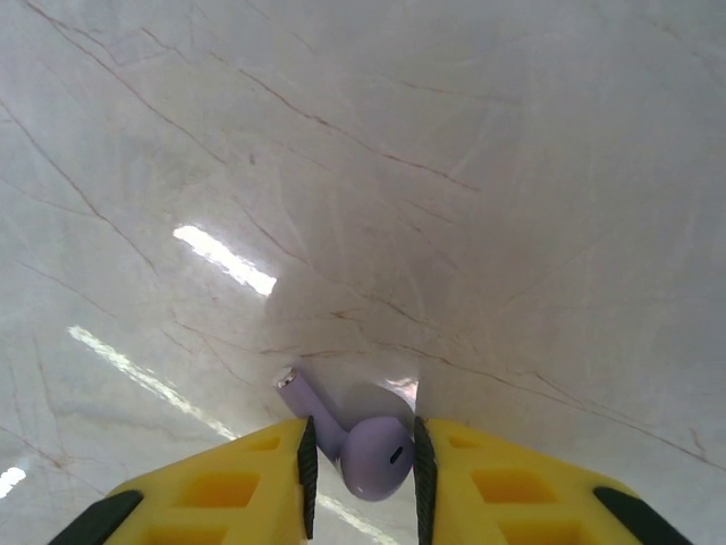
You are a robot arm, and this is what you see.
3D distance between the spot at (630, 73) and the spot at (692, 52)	0.8 cm.
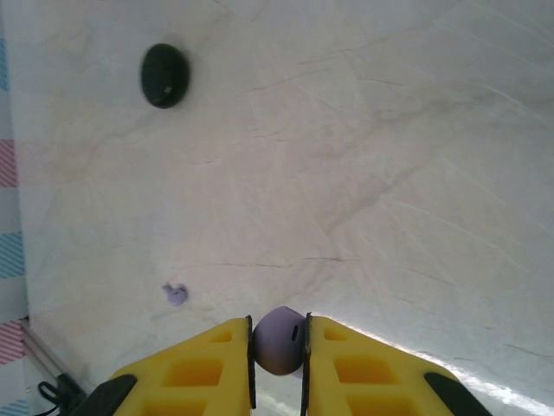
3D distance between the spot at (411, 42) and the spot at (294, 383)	21.9 cm.
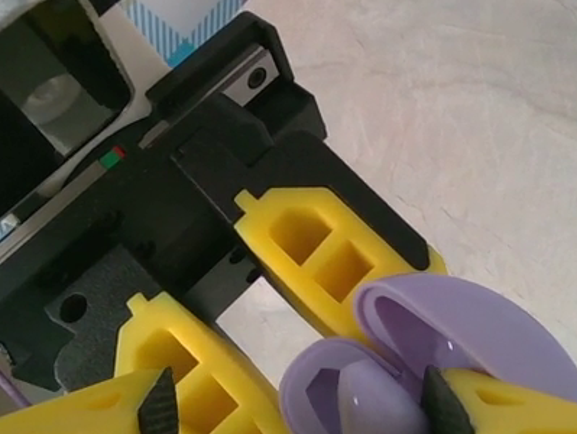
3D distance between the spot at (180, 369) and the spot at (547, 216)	35.2 cm.
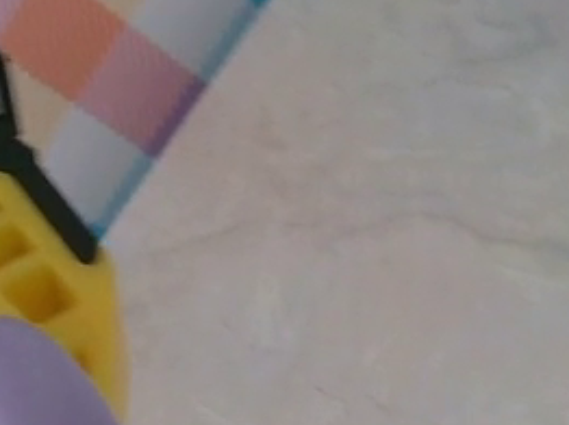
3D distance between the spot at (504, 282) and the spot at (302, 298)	14.3 cm.
